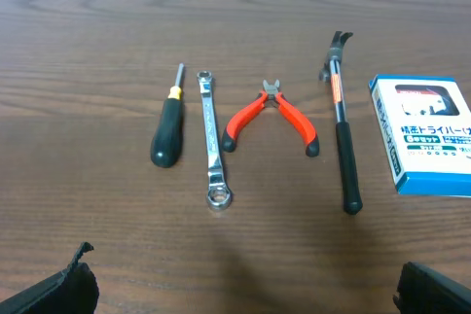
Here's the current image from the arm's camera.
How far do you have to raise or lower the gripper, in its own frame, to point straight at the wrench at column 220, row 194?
The up/down move of the end effector in its own frame that lines it up with the wrench at column 220, row 194 is 4.7 cm down.
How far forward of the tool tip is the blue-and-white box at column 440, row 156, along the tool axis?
16.2 cm.
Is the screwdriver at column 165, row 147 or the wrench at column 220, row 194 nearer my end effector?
The answer is the wrench.
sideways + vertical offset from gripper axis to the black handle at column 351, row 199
To center the black handle at column 351, row 199 on the tool axis, the gripper moves 8.0 cm to the right and 4.6 cm down.
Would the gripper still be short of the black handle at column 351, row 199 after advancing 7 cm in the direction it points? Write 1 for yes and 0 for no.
1
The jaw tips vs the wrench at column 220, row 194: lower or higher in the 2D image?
In the 2D image, the jaw tips appear lower than the wrench at column 220, row 194.
